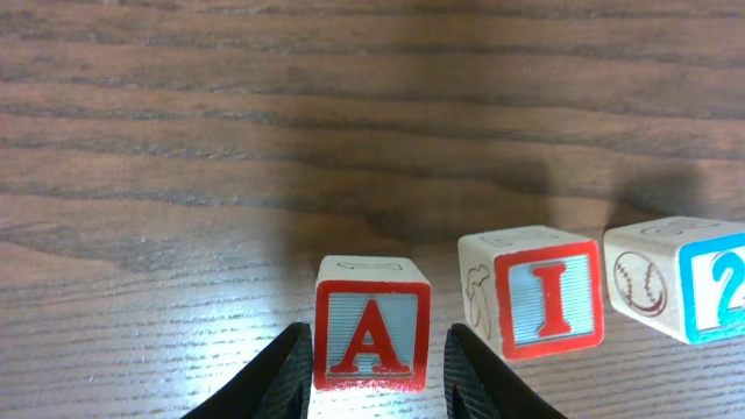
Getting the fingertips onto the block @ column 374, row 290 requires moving 1 millimeter right, 15 millimeters up and 2 millimeters forward.
